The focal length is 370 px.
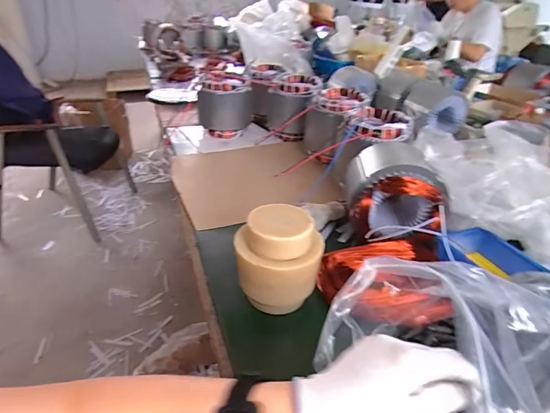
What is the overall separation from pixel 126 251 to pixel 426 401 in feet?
6.29

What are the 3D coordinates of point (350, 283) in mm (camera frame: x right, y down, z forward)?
(83, 84, 407)

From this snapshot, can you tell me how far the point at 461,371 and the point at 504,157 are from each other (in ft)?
1.43

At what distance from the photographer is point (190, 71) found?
2.08m

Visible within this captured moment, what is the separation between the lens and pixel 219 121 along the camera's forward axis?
137.8 centimetres

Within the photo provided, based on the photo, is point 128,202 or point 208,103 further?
point 128,202

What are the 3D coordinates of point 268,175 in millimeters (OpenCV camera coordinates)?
(-16, -75, 914)

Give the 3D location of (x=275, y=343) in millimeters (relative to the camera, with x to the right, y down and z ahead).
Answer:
(1, 197, 535)

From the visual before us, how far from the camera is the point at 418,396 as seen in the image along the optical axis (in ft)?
0.87

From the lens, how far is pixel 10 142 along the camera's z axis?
1.78 meters

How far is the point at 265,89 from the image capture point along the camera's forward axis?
112.5 centimetres

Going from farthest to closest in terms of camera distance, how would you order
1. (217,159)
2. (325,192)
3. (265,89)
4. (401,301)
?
(265,89) > (217,159) > (325,192) > (401,301)

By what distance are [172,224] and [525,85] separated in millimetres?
1805

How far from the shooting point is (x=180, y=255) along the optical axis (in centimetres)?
186.5

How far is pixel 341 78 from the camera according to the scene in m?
1.37

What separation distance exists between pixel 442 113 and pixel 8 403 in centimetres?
121.4

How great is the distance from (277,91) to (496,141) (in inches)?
26.50

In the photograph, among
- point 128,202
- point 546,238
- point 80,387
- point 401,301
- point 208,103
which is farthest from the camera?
point 128,202

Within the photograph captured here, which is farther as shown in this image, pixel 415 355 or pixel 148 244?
pixel 148 244

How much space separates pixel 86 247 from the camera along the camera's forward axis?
2020 mm

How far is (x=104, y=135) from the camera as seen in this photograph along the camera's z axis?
2098 mm

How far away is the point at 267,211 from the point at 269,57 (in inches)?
66.94

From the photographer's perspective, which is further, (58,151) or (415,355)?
(58,151)
